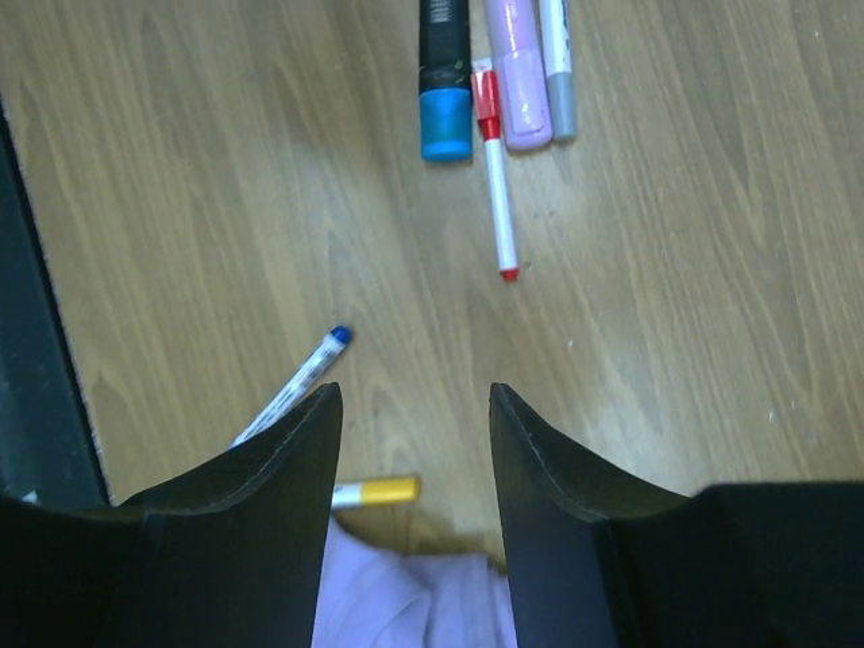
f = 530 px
- fingers to the thinner blue-capped pen seen at (334, 343) forward along the gripper's axis: 9.7 cm
- the thinner blue-capped pen seen at (334, 343) left/right from fingers: 4.8 cm to the left
- range to the grey cap: 25.9 cm
- the grey cap lateral offset from jaws: 6.8 cm to the right
